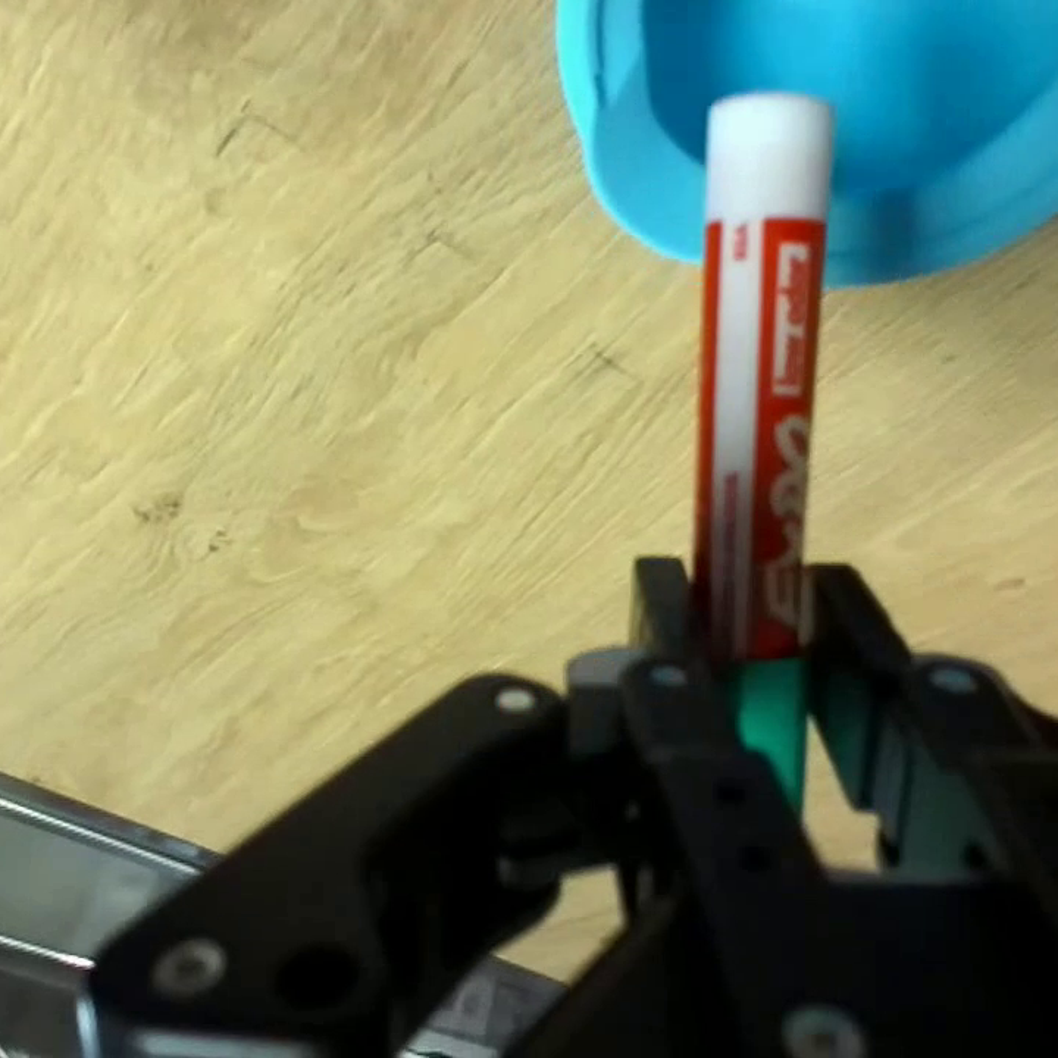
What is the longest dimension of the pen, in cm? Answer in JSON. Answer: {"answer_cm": 7.9}
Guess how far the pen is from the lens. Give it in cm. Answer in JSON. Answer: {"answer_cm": 15.2}
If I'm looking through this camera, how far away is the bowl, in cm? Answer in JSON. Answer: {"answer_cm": 18.7}
